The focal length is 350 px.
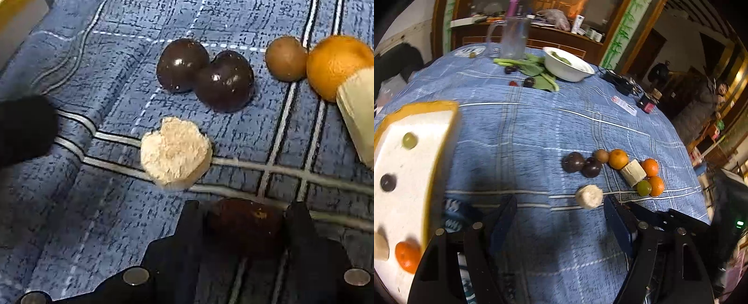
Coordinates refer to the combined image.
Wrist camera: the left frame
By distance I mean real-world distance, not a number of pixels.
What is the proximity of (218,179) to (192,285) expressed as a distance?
6.3cm

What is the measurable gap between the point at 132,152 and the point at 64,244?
55 mm

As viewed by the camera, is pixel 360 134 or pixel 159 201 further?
pixel 159 201

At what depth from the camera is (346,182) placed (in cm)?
12.6

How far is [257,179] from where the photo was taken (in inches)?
5.49

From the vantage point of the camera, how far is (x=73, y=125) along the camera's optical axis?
177mm

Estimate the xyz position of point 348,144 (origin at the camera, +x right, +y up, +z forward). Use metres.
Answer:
(0.068, 0.002, 0.135)

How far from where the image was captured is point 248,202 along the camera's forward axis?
0.121 metres

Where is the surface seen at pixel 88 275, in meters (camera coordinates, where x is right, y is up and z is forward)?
(-0.043, -0.053, 0.137)

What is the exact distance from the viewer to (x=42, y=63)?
0.223 meters

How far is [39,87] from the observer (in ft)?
0.681

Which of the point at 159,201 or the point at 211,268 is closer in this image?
the point at 211,268

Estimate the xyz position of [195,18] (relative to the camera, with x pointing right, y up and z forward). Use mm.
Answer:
(4, 83, 205)

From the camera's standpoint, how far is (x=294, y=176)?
5.31 inches

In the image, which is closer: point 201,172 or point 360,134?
point 360,134

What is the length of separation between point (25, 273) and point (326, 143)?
0.149 metres

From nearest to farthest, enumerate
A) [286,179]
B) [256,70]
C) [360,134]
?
[360,134] < [286,179] < [256,70]

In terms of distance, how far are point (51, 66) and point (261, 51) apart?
139 mm

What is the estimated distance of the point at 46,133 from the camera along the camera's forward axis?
0.098m

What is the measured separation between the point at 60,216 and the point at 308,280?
0.393ft

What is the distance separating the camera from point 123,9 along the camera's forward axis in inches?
8.72

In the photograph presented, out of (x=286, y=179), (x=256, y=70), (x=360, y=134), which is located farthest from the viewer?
(x=256, y=70)

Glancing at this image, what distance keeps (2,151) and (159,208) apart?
0.076m
